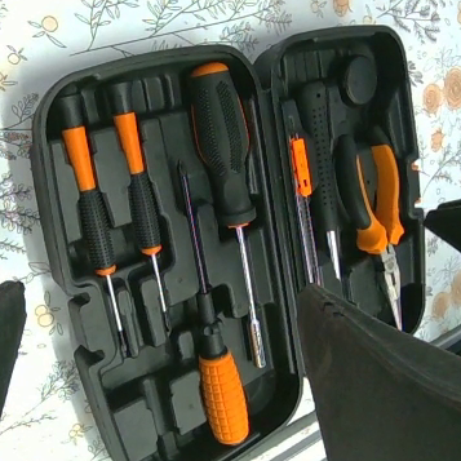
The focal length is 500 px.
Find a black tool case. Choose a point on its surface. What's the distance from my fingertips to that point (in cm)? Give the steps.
Where the fingertips would meet: pixel (158, 291), depth: about 14.9 cm
Black tool case: pixel (143, 395), depth: about 29.1 cm
Forward = object depth - fingertip depth = 29.1 - 14.9 = 14.2 cm
Right of the fingertips: about -1.2 cm
Down from the fingertips: about 7.9 cm
Straight-line distance = sqrt(forward^2 + right^2 + down^2) = sqrt(14.2^2 + (-1.2)^2 + 7.9^2) = 16.3 cm
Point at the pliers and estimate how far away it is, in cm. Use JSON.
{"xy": [379, 227], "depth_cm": 37.7}
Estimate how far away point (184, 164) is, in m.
0.289
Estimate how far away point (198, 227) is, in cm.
29.6
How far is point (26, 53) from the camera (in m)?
0.256
